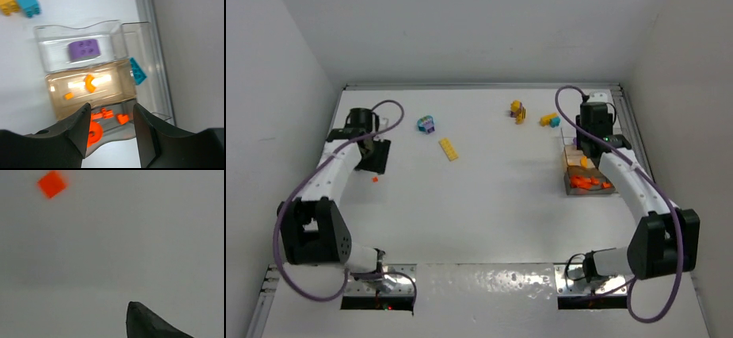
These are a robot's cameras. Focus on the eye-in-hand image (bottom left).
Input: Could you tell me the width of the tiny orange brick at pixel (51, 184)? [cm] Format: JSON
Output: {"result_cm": 1.9}
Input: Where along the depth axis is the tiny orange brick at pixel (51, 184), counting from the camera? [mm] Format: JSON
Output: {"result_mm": 247}
